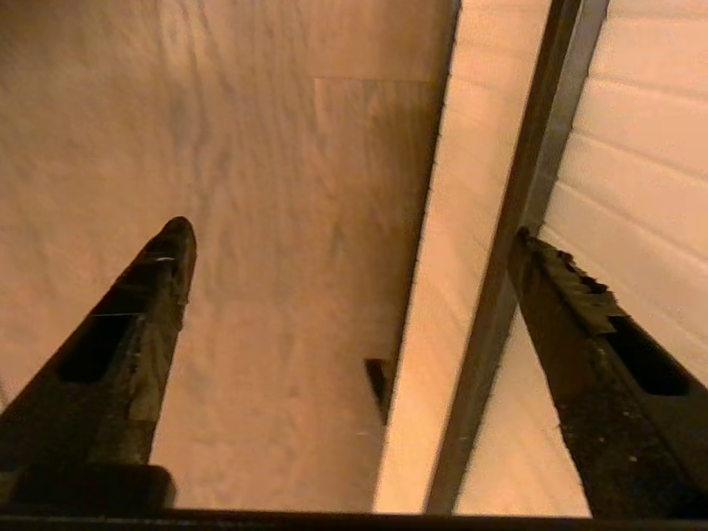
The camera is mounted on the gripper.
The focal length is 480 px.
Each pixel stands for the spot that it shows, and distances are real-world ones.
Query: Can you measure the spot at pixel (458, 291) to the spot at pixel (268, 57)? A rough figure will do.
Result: 254 mm
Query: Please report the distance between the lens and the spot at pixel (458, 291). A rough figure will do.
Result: 324 mm
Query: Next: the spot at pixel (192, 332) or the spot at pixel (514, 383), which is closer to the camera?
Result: the spot at pixel (514, 383)
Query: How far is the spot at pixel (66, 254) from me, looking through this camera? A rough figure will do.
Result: 447 mm
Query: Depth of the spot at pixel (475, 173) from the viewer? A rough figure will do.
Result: 297 mm
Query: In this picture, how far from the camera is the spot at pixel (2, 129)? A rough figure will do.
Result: 382 mm
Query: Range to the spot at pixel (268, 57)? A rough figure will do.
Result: 399 mm
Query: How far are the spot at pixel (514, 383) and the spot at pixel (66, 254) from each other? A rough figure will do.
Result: 425 mm
